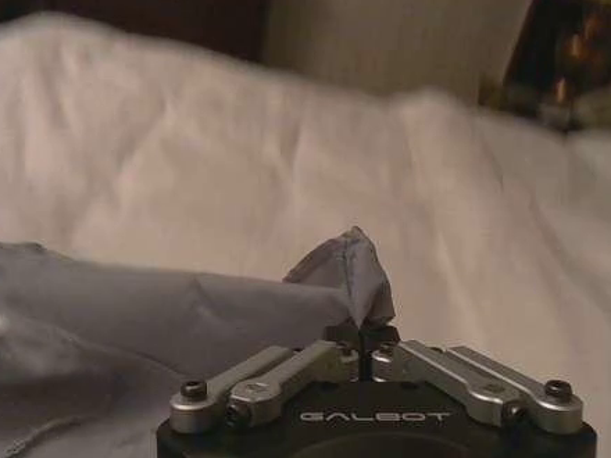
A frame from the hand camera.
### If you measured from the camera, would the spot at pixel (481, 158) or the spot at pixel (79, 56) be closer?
the spot at pixel (481, 158)

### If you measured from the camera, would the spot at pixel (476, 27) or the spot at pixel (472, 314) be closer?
the spot at pixel (472, 314)

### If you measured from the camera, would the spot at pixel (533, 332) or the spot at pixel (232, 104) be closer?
the spot at pixel (533, 332)

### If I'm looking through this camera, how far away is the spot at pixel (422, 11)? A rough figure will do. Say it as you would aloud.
eleven feet

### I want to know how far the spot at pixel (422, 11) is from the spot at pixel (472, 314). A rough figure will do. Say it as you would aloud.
ten feet

